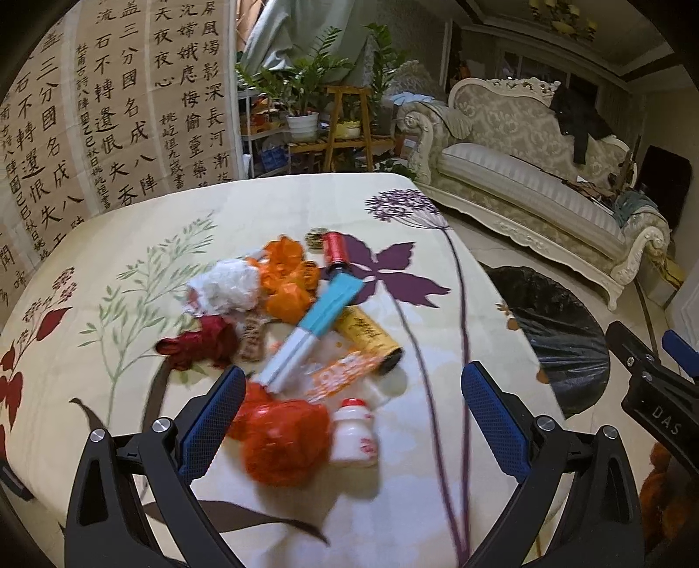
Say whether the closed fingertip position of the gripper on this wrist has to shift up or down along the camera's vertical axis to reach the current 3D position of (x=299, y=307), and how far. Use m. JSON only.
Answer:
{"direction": "up", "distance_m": 0.025}

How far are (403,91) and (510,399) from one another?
3350 millimetres

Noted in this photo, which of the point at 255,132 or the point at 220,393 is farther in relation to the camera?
the point at 255,132

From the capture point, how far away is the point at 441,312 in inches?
8.68

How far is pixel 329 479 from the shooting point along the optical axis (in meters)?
0.127

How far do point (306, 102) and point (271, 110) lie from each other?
1.489 feet

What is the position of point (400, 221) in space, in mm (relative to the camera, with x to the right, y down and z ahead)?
(59, -90, 324)

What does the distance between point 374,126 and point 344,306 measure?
4.244 feet

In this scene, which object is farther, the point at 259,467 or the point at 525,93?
the point at 525,93

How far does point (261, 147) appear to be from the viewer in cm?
121.7

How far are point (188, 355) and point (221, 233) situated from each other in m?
0.185

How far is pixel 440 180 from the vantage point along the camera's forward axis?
147.4 centimetres

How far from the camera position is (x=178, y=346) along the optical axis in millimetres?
163

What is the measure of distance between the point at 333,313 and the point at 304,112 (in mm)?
1224

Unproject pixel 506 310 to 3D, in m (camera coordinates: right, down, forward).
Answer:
(0.144, 0.016, 0.223)

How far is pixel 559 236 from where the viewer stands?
116.0 cm

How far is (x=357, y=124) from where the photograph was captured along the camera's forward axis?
3.604 feet

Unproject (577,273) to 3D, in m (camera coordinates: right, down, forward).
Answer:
(1.453, -0.127, 1.282)

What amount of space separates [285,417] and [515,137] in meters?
2.159

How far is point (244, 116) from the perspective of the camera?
1.016 metres

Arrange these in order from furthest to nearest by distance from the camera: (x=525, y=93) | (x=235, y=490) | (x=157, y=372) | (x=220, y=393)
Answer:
1. (x=525, y=93)
2. (x=157, y=372)
3. (x=235, y=490)
4. (x=220, y=393)

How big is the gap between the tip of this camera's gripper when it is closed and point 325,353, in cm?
4.5

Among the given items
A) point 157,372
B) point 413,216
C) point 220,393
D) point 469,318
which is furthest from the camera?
point 413,216

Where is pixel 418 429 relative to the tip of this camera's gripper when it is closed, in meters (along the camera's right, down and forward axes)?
(0.042, 0.051, 0.021)

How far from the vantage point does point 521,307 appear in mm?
426

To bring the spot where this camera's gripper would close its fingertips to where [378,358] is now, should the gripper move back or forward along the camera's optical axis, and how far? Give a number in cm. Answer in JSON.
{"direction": "forward", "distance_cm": 3.3}

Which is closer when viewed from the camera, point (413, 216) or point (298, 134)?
point (413, 216)
